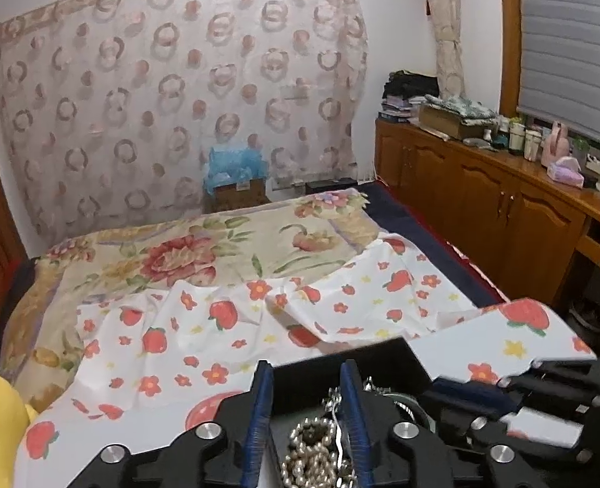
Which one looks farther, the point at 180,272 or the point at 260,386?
the point at 180,272

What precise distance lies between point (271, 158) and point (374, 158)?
0.745 metres

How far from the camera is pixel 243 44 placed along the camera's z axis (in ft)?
5.243

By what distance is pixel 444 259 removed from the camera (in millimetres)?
934

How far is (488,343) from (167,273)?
2.970 ft

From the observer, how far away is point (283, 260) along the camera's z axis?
39.05 inches

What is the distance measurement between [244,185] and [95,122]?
993 millimetres

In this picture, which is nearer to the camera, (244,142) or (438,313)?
(438,313)

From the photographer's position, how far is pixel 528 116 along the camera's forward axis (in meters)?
1.393

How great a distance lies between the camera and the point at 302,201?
4.346 ft

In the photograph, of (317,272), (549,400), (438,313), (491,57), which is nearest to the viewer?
(549,400)

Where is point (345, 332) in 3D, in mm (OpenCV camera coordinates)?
(94, 179, 635)

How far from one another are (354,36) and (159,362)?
2.048 m

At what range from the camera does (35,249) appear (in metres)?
1.623

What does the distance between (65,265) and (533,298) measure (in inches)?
74.90

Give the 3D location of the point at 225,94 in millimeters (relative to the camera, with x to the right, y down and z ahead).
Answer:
(-433, -892, 1722)

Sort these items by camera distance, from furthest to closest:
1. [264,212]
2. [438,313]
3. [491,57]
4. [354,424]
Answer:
[491,57] > [264,212] > [438,313] > [354,424]

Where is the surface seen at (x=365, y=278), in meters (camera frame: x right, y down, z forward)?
(0.173, 0.089, 0.829)

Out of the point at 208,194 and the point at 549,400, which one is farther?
the point at 208,194

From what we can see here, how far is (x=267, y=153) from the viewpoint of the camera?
1.960 metres

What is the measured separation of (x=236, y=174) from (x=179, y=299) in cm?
121.0

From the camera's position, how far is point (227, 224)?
1.186 m

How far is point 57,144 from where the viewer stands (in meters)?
1.435
